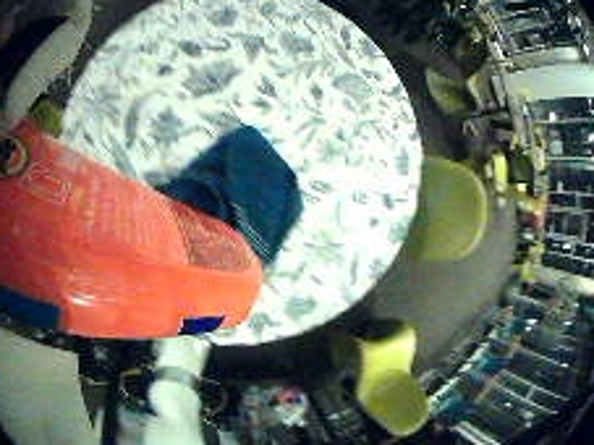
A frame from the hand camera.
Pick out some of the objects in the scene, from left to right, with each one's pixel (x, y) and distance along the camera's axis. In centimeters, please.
dark blue cloth: [242, 181], 31.3 cm
yellow-green chair: [451, 218], 66.3 cm

